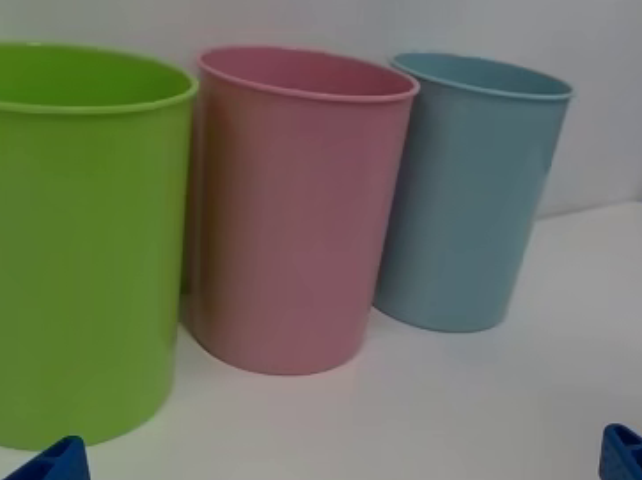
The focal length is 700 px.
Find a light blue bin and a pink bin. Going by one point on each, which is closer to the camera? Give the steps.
Light blue bin: at (476, 167), depth ~ 57.1 cm
Pink bin: at (291, 186), depth ~ 46.7 cm
Depths: 46.7 < 57.1
Closer: pink bin
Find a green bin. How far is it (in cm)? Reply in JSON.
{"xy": [55, 218], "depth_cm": 36.8}
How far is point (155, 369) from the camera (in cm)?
45.4
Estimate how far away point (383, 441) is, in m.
0.483
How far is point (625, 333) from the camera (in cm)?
67.4
